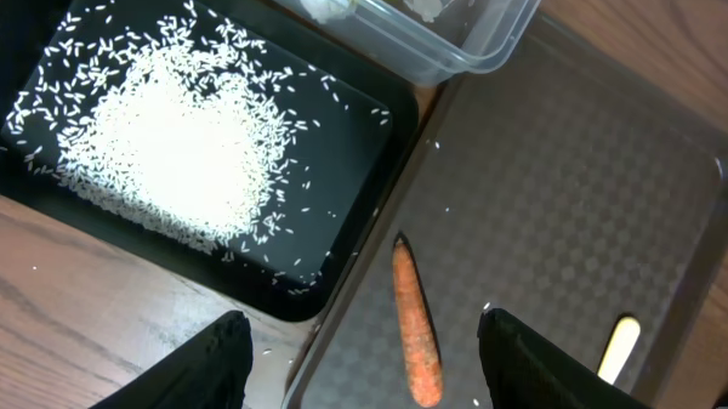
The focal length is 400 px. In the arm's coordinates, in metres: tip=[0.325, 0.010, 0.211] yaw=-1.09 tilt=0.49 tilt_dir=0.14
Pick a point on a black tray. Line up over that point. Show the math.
Black tray: pixel (17, 30)
Going straight down, the gripper lands at: (311, 233)
Error right in the picture ≈ -0.196 m
Error up in the picture ≈ 0.137 m
Picture right, in the arm's axes = (cos(yaw), sin(yaw)) = (cos(-1.09), sin(-1.09)) = (0.462, -0.887)
Picture up, in the arm's axes = (-sin(yaw), cos(yaw)) = (0.887, 0.462)
Move = error right × picture right + error up × picture up = -0.196 × (0.462, -0.887) + 0.137 × (0.887, 0.462) = (0.031, 0.237) m
New position = tip + move = (0.325, 0.010) + (0.031, 0.237) = (0.356, 0.247) m
Distance to move = √(0.031² + 0.237²) = 0.239 m
Lined up to begin with (within 0.02 m)? 0.239 ≥ 0.02, so no
